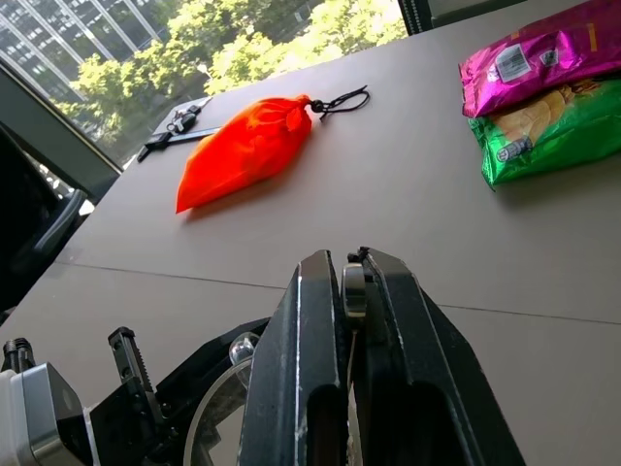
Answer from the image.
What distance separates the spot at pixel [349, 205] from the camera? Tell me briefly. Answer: Close to 35.7 centimetres.
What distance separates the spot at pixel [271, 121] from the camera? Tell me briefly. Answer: Close to 43.8 centimetres.
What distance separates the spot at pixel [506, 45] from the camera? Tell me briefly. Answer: Close to 31.4 centimetres.
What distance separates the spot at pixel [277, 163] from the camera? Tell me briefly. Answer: Close to 44.3 centimetres.
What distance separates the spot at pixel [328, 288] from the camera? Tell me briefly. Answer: Close to 7.3 centimetres.
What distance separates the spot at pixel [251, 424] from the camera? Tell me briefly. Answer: Close to 5.7 centimetres.
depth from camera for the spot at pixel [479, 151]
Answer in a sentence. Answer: It's roughly 31.5 centimetres from the lens.
